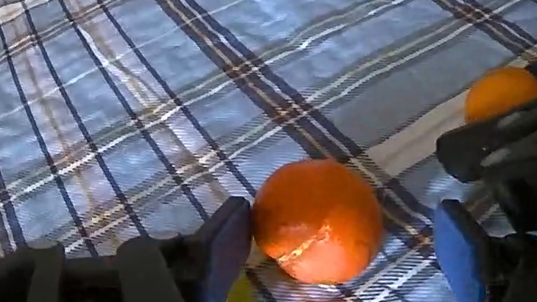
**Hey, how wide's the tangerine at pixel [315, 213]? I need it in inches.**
1.5

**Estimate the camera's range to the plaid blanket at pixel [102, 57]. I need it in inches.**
9.8

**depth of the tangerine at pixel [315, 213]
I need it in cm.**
14.6

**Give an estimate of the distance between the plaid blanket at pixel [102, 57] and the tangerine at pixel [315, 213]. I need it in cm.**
15.9

